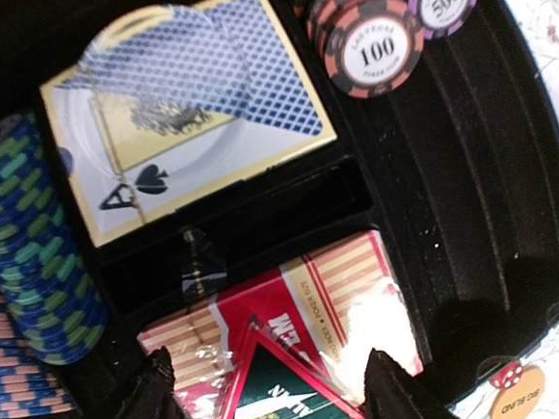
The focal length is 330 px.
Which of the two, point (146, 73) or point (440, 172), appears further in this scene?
point (440, 172)

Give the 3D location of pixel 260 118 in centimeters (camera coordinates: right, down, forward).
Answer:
(-0.6, -2.9, 10.2)

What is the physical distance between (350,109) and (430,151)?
1.48 inches

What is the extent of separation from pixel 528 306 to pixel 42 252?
0.199 meters

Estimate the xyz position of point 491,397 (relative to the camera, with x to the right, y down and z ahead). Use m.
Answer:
(0.129, 0.115, 0.149)

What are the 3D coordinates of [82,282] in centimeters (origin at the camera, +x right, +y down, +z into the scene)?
(-6.9, 2.6, 9.9)

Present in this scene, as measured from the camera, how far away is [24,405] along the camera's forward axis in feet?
0.283

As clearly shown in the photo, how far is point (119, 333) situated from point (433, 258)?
0.130 metres

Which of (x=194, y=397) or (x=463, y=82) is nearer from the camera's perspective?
(x=194, y=397)

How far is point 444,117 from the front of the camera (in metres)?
0.114

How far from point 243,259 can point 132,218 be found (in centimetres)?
4.1

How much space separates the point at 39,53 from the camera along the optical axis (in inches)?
3.34

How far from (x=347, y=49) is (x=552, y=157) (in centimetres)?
10.6

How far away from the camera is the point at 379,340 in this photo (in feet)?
0.362

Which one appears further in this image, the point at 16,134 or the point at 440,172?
the point at 440,172

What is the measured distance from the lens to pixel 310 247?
0.113 metres

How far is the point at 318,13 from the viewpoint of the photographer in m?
0.096

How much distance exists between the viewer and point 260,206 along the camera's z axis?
11.8 cm

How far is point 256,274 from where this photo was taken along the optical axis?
0.110 metres

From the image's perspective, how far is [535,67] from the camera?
104mm

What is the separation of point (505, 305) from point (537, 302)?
2.0 centimetres
